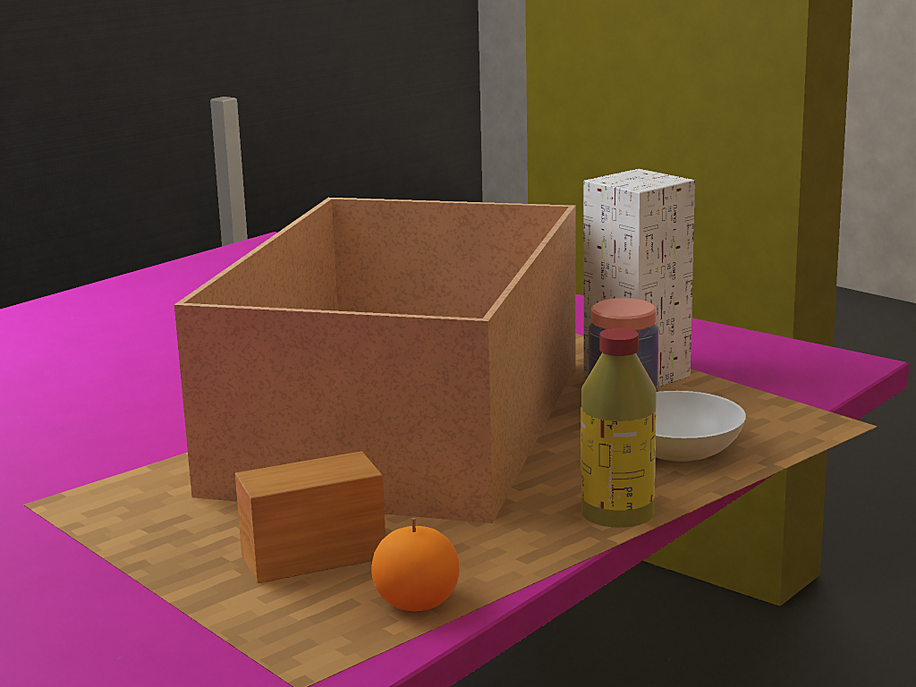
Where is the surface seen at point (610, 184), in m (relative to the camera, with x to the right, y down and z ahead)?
(0.146, -0.152, 1.428)

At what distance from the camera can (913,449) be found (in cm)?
333.8

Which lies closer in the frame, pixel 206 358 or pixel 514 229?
pixel 206 358

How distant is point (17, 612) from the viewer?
42.42 inches

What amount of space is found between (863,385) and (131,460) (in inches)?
27.77

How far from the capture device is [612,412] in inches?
45.29

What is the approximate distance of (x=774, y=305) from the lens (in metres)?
2.517

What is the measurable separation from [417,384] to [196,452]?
0.207 meters

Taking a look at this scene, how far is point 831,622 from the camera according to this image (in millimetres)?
2623

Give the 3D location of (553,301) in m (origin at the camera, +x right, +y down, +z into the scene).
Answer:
(0.089, -0.039, 1.399)

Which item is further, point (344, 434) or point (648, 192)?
point (648, 192)

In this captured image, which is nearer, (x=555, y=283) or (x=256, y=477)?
(x=256, y=477)

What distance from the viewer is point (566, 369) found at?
149.0cm

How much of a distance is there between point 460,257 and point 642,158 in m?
1.154

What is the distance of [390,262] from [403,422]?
1.295 feet

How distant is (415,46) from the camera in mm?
5202

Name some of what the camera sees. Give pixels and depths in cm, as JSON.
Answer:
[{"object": "block", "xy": [309, 515], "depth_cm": 110.6}, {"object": "box", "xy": [642, 256], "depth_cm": 141.6}]

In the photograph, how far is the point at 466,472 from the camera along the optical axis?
1.185m
